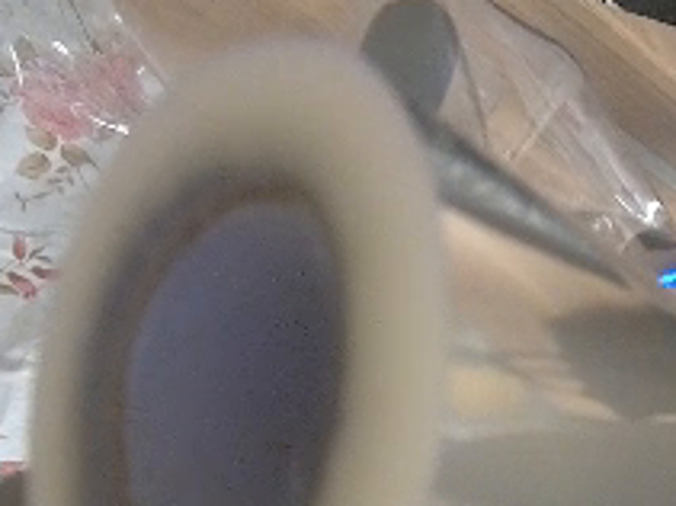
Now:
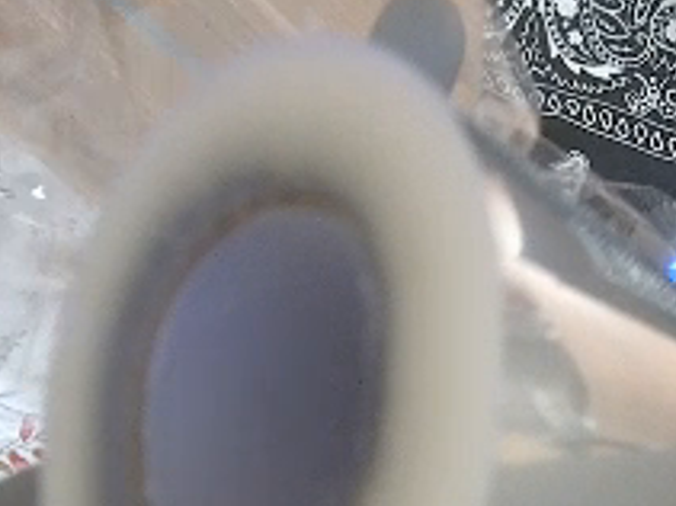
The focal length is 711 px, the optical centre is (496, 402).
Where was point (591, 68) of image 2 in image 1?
out of view
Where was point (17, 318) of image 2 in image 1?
out of view
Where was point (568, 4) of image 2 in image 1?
out of view
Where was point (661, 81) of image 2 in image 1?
out of view
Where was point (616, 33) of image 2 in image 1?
out of view
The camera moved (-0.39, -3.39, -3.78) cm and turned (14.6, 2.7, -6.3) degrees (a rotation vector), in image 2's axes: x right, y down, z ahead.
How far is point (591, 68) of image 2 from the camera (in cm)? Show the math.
Same point in image 1: out of view, so can't triangulate
Estimated depth ≈ 35.1 cm
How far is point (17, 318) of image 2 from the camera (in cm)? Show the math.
Same point in image 1: out of view, so can't triangulate
Estimated depth ≈ 64.1 cm
